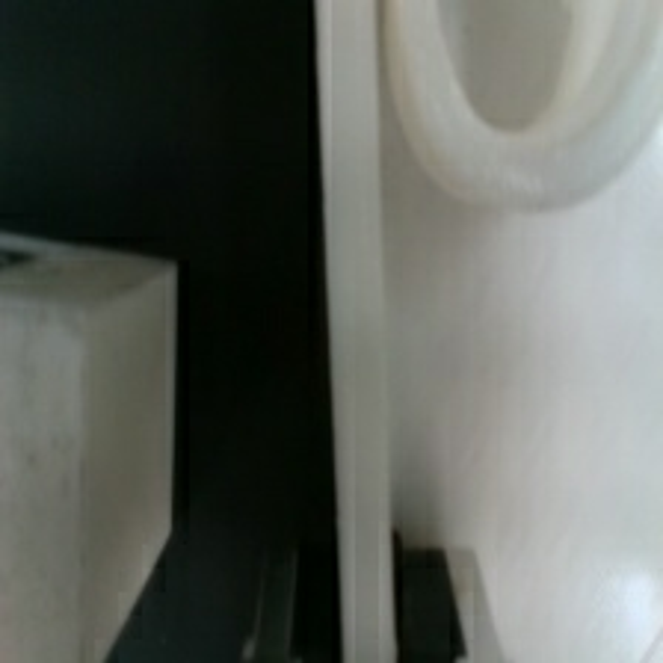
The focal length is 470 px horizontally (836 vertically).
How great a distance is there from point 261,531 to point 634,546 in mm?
70

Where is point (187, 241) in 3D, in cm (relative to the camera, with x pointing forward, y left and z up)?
(8.6, 2.7, 0.9)

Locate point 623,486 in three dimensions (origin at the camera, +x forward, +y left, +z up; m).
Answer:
(0.086, -0.053, -0.017)

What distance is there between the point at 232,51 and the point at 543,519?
7.4cm

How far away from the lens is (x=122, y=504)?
71 mm

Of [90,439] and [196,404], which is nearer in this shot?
[90,439]

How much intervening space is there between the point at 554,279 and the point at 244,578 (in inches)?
2.60

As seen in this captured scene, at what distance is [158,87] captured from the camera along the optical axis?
83mm

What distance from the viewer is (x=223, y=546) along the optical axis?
9.1 cm

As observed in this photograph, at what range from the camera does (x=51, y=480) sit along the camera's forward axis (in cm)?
6.0

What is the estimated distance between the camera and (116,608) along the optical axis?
7.2 cm

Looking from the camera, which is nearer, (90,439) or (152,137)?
(90,439)

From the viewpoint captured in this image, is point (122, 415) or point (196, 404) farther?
point (196, 404)

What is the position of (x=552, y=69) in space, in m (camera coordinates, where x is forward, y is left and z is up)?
(0.079, -0.036, 0.024)

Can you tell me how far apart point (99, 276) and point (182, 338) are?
0.75 inches

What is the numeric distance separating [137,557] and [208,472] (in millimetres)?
16

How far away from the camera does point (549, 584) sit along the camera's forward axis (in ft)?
0.29

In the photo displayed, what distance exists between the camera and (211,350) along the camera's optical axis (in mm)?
87

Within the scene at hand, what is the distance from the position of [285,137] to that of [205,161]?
15 mm

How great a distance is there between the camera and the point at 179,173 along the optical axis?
0.08 m

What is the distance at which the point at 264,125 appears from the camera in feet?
0.27
